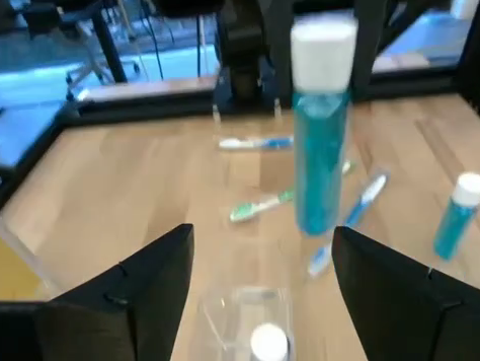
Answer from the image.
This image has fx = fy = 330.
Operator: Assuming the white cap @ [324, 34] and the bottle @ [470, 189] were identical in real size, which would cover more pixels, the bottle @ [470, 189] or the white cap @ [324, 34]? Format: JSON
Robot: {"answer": "the white cap"}
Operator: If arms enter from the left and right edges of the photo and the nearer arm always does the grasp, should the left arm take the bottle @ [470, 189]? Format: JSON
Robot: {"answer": "no"}
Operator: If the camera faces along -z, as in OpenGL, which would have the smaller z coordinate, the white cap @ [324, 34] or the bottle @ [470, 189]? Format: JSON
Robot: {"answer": "the bottle"}
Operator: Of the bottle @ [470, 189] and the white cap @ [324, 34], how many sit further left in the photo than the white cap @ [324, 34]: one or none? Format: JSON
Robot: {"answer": "none"}
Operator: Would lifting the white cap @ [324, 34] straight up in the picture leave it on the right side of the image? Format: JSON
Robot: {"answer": "yes"}
